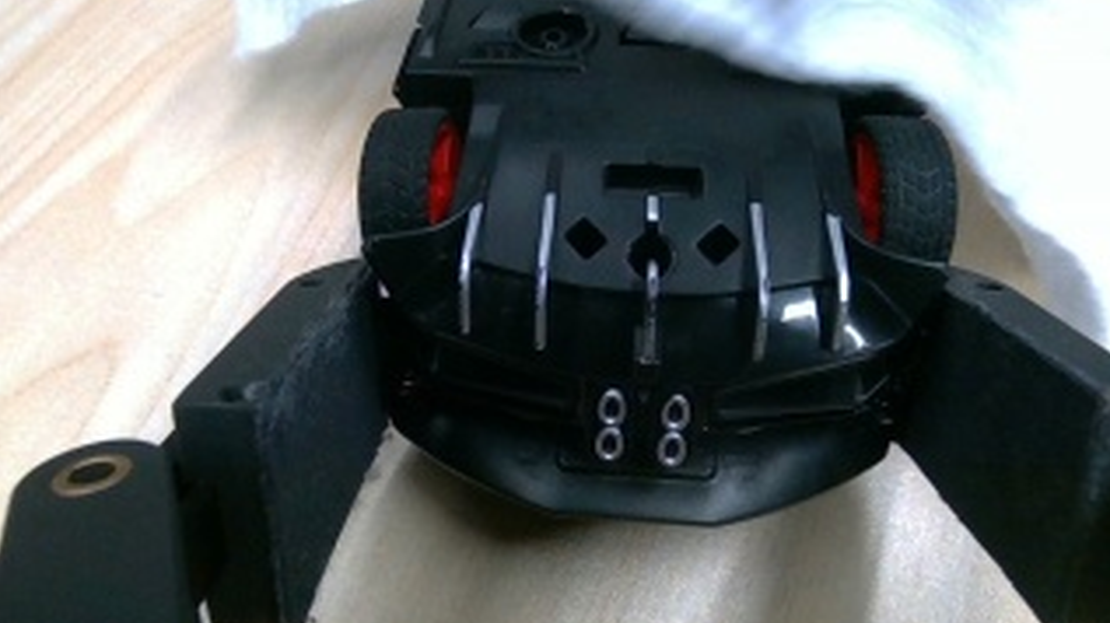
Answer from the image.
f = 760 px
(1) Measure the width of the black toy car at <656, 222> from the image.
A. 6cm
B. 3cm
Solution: A
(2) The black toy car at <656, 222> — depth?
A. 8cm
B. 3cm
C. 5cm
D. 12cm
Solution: A
